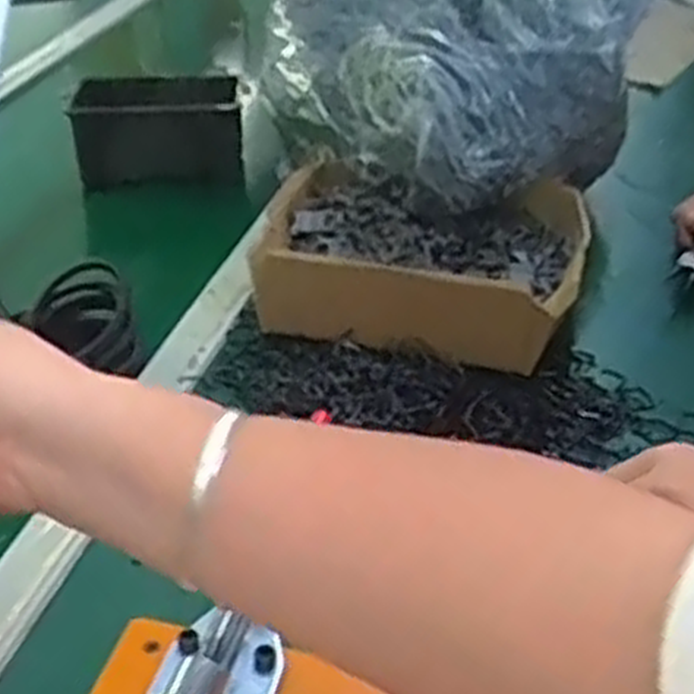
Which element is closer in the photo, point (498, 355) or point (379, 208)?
point (498, 355)

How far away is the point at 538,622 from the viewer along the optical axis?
329 mm

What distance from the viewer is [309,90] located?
0.866 m

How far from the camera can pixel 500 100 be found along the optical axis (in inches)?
33.12

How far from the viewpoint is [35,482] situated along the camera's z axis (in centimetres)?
36.9

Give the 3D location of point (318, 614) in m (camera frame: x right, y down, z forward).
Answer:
(-0.009, 0.089, 0.351)

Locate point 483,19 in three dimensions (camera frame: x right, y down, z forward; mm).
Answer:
(106, -254, 872)

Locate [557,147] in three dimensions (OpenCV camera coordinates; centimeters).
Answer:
(16.2, -15.4, 86.3)

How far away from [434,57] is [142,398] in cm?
55.1

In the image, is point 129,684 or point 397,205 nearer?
point 129,684

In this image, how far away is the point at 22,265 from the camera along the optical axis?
999mm

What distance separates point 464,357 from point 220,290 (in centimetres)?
20.6

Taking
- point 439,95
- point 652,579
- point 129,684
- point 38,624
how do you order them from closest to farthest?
point 652,579 → point 129,684 → point 38,624 → point 439,95

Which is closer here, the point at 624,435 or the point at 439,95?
the point at 624,435

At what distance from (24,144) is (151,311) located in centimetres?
19.6

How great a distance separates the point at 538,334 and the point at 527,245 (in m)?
0.128

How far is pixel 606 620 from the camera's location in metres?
0.326

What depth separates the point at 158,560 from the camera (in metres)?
0.367

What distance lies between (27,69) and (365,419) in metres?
0.814

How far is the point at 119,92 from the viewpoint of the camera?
3.309 feet

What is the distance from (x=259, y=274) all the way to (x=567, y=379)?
230mm

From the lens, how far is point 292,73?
904 mm

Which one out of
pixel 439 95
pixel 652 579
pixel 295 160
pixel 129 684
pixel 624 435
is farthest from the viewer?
pixel 295 160
